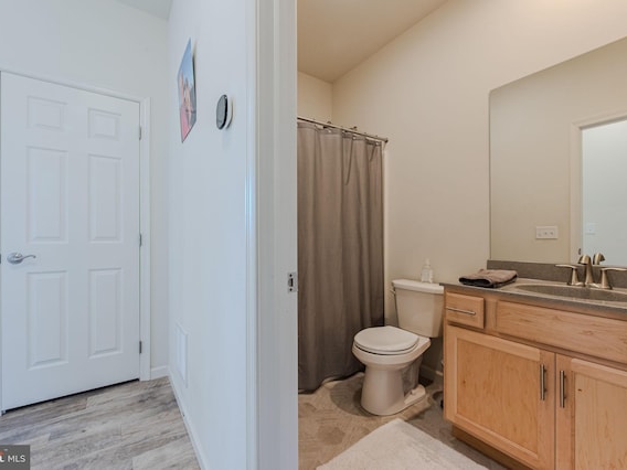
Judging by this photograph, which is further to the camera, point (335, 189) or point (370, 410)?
point (335, 189)

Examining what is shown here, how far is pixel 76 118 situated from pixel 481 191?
274cm

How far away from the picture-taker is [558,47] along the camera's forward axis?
159 cm

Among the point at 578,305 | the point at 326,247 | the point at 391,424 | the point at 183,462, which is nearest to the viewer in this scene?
the point at 578,305

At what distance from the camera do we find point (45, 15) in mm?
1852

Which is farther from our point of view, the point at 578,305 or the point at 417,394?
the point at 417,394

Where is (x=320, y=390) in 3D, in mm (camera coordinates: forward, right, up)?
(2072, 48, -1100)

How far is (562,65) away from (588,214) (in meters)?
0.80

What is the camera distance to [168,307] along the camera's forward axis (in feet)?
7.40

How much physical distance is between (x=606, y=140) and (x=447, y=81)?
981 millimetres

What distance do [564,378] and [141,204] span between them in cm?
262

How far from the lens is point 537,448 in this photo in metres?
1.20

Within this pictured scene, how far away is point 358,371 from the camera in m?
2.32

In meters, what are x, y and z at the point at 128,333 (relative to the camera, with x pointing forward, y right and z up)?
(2.13, -1.37, -0.73)

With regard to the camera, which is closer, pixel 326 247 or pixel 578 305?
pixel 578 305

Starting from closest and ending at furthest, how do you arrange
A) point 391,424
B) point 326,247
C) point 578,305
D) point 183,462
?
point 578,305
point 183,462
point 391,424
point 326,247

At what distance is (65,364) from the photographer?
75.5 inches

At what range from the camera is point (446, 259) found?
6.80ft

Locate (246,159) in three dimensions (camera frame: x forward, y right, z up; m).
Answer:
(0.86, -0.20, 0.22)

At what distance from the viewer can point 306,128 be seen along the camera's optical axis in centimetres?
208

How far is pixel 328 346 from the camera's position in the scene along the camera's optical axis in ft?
7.12

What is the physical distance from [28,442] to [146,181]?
5.46 feet

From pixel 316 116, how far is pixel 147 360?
258 centimetres
